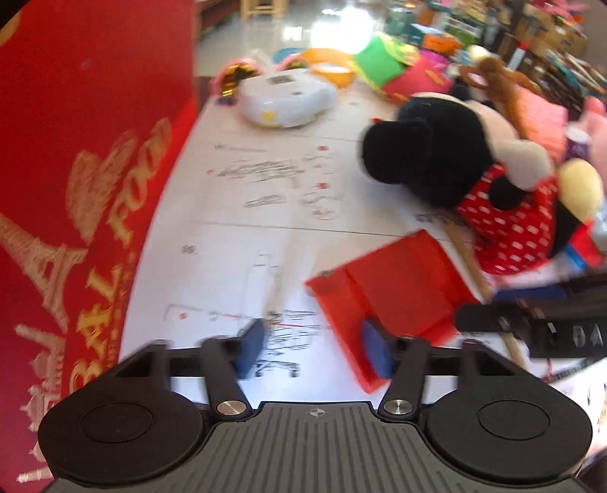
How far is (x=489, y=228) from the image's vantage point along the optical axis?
185 millimetres

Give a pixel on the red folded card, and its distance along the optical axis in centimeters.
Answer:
(391, 300), 15.7 centimeters

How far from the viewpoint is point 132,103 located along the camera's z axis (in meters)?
0.141

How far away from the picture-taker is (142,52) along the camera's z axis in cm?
12.6

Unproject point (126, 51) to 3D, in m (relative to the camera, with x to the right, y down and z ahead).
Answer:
(-0.114, -0.125, 0.107)

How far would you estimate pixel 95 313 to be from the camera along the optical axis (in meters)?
0.137

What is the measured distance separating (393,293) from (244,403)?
0.116 meters

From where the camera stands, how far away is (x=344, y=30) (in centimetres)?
178.8

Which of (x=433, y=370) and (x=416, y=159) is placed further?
(x=416, y=159)

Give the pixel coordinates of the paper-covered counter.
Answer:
[235, 212]

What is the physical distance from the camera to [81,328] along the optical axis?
12.0 cm

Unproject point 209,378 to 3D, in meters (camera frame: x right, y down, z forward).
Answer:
(-0.031, 0.036, 0.075)

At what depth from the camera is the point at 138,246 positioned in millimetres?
195

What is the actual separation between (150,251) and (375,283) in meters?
0.156

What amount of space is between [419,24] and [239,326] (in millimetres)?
2613

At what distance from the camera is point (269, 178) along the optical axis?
22.6 cm

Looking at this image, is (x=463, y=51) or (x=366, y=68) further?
(x=463, y=51)

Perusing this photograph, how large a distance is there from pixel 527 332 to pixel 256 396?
0.144m

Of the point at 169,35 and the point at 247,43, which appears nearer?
the point at 169,35
